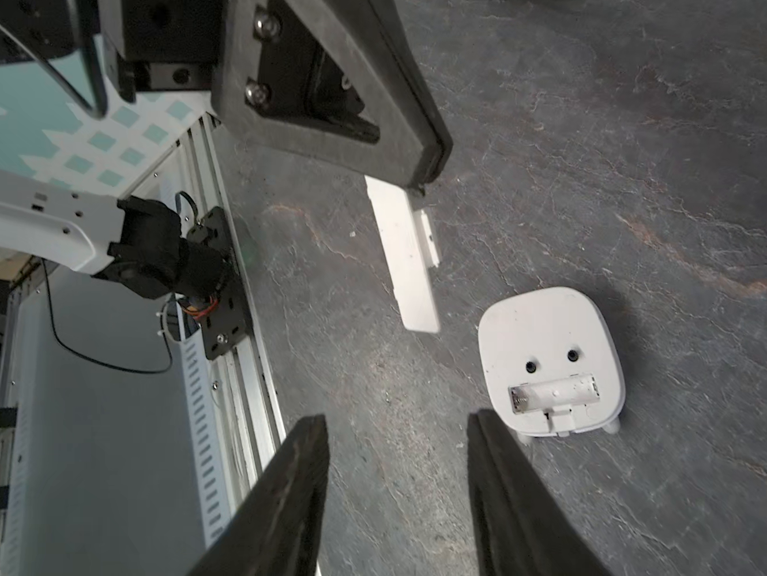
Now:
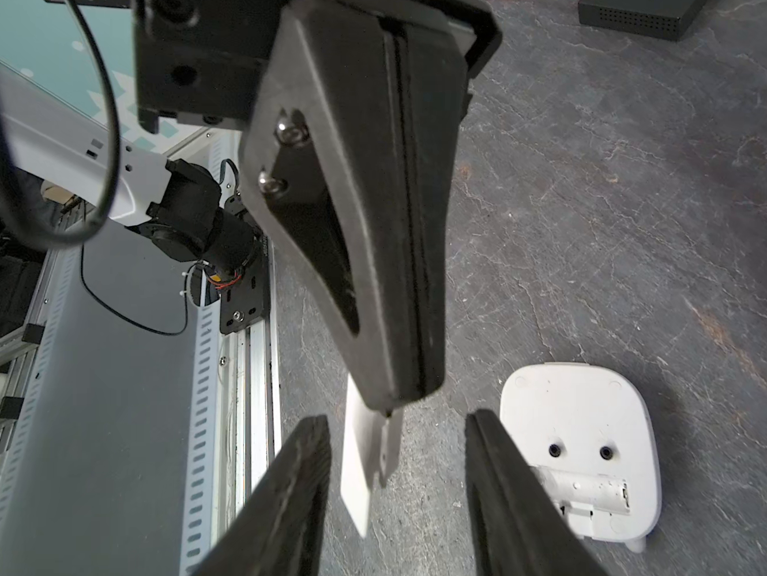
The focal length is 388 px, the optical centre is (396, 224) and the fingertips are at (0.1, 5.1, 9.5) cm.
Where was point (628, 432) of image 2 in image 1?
[588, 334]
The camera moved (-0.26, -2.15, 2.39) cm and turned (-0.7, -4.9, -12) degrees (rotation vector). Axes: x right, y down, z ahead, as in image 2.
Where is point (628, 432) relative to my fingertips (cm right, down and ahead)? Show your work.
Same point in image 1: (588, 334)
Lens distortion: small, but non-square pixels can throw off triangulation
Depth by eye ≈ 23.3 cm
Right of the camera ≈ 14.0 cm
Down from the camera ≈ 11.6 cm
From the fingertips = (right, down, depth) − fingertips = (14.0, 11.6, 23.3) − (0.1, 5.1, 9.5) = (13.9, 6.5, 13.8) cm
Between the fingers? no
